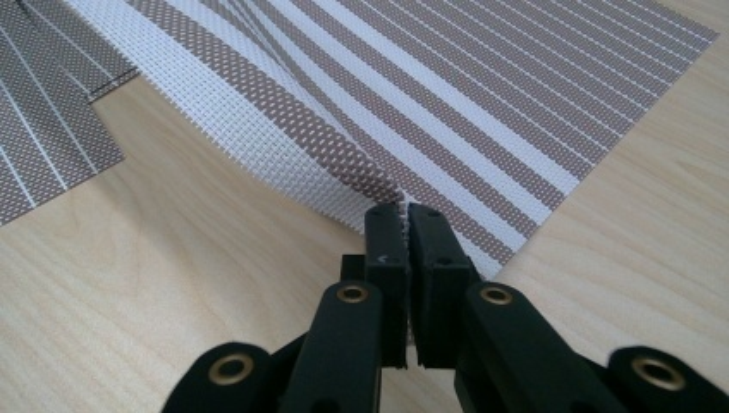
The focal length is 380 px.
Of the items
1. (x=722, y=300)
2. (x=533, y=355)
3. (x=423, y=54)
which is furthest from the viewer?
(x=423, y=54)

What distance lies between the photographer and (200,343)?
131 mm

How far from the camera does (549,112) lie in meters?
0.186

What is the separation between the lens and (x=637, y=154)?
0.582 feet

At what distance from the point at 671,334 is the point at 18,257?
0.819ft

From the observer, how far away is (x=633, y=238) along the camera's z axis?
6.17 inches

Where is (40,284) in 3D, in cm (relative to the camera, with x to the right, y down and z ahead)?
(-12.1, 2.9, 13.9)

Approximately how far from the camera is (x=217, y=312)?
0.136 metres

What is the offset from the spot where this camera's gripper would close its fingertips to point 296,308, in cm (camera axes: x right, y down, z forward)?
(-3.4, 3.1, 2.6)

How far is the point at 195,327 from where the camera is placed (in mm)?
134

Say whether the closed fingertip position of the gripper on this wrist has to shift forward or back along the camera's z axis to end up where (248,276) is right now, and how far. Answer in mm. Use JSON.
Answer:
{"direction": "forward", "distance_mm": 31}

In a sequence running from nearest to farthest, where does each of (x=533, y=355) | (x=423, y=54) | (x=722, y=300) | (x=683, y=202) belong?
(x=533, y=355) < (x=722, y=300) < (x=683, y=202) < (x=423, y=54)

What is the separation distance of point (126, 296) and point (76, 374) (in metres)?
0.028

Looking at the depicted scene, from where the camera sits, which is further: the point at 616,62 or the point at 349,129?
the point at 616,62

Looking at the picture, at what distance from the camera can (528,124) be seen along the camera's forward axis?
0.182 m

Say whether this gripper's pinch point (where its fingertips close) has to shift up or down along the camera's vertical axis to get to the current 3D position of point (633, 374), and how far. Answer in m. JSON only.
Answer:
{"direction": "down", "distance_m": 0.017}

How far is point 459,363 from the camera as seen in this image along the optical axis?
73 mm

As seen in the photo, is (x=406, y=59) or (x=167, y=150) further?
(x=406, y=59)

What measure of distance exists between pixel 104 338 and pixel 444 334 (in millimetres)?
124

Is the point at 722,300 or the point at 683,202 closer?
the point at 722,300

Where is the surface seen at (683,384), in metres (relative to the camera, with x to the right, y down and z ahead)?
(0.043, 0.024, 0.050)

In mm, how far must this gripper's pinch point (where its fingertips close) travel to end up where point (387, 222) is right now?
24

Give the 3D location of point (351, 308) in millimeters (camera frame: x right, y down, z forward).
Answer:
(-2, 17, 63)

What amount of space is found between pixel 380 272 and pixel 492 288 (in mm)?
21

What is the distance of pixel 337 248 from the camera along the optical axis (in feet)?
0.489

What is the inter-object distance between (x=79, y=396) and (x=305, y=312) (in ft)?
0.255

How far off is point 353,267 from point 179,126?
0.434 ft
